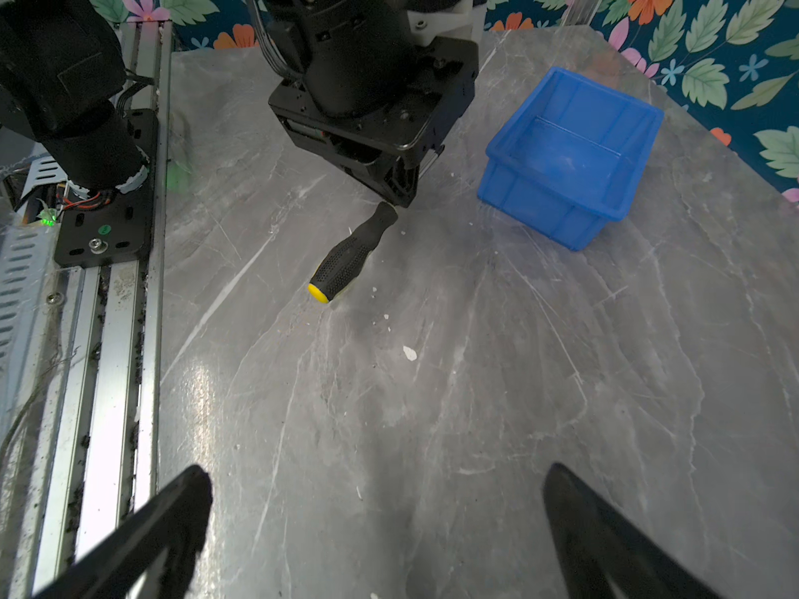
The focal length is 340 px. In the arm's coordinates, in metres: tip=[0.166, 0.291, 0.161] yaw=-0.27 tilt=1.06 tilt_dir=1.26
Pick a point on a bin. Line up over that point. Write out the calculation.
Bin: pixel (541, 202)
Going straight down, the gripper lands at: (346, 508)
Offset right in the picture ≈ 0.178 m
Offset up in the picture ≈ 0.232 m
Picture right, in the arm's axes = (cos(yaw), sin(yaw)) = (cos(-0.27), sin(-0.27)) = (0.964, -0.267)
Picture up, in the arm's axes = (-sin(yaw), cos(yaw)) = (0.267, 0.964)
Move = offset right × picture right + offset up × picture up = 0.178 × (0.964, -0.267) + 0.232 × (0.267, 0.964) = (0.234, 0.176) m
Goal = tip + move = (0.166, 0.291) + (0.234, 0.176) = (0.400, 0.467) m
Length of the move = √(0.234² + 0.176²) = 0.293 m
Lined up before moving (within 0.02 m)? 0.293 ≥ 0.02, so no
